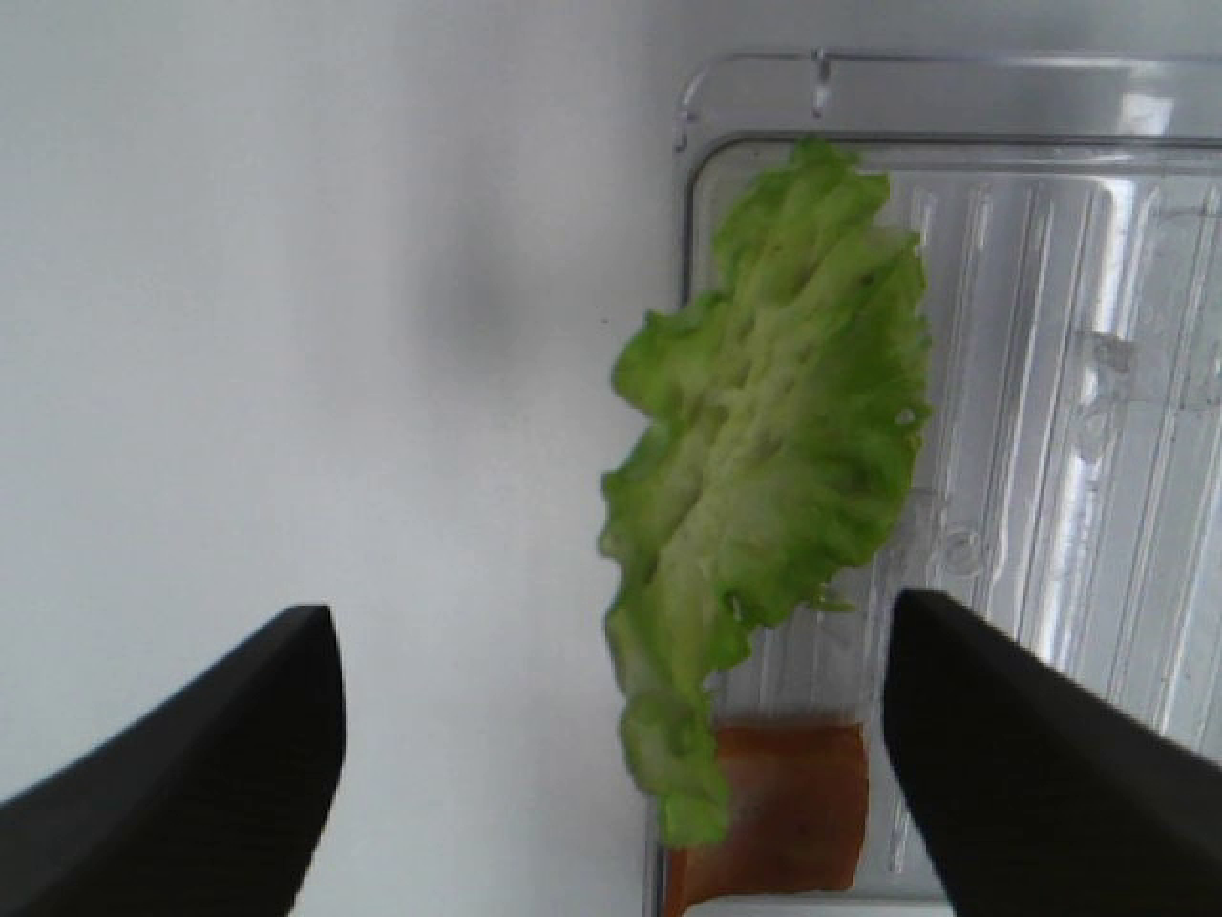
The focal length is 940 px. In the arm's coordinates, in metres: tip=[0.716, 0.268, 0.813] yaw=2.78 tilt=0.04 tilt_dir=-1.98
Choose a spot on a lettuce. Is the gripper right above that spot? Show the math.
Lettuce: at (766, 478)
Going straight down, the gripper lands at: (600, 444)
Error right in the picture ~ 0.032 m
Error up in the picture ~ -0.001 m
Picture right, in the arm's axes = (cos(yaw), sin(yaw)) = (cos(2.78), sin(2.78)) = (-0.935, 0.354)
Picture up, in the arm's axes = (-sin(yaw), cos(yaw)) = (-0.354, -0.935)
Move = error right * picture right + error up * picture up = 0.032 * (-0.935, 0.354) + (-0.001) * (-0.354, -0.935) = (-0.030, 0.012) m
New position = tip + move = (0.716, 0.268) + (-0.030, 0.012) = (0.686, 0.280) m
Length of the move = sqrt((-0.030)**2 + 0.012**2) = 0.032 m
Lined up (within 0.02 m)? 0.032 >= 0.02, so no
